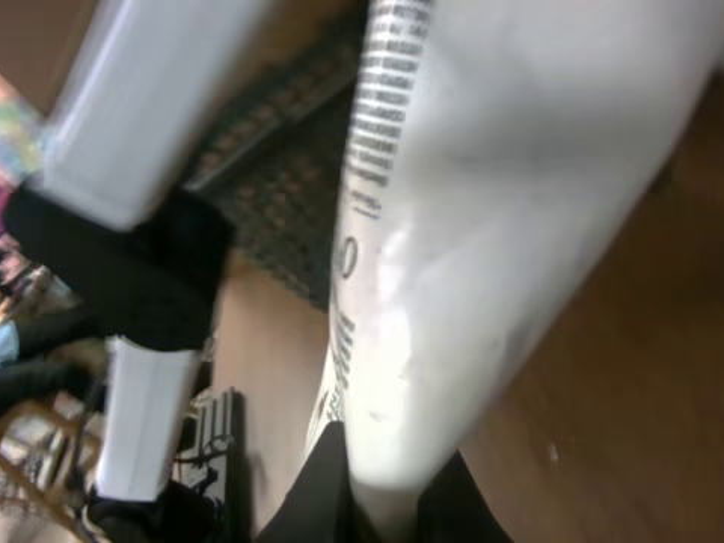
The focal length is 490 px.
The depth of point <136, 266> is 282 millimeters.
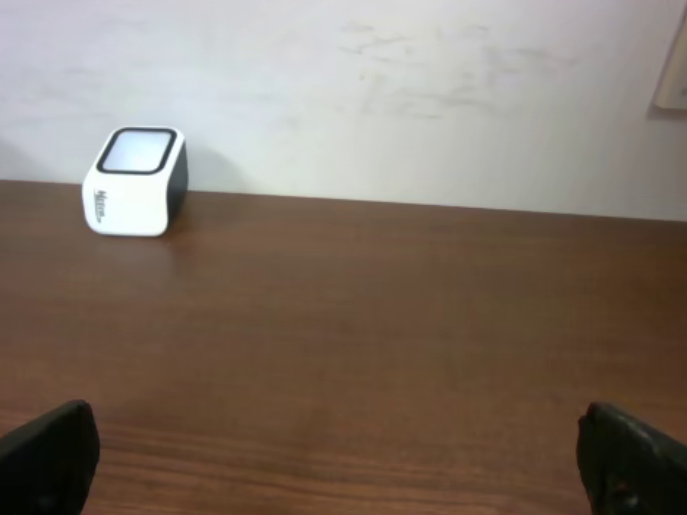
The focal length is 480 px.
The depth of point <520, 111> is 559 millimeters.
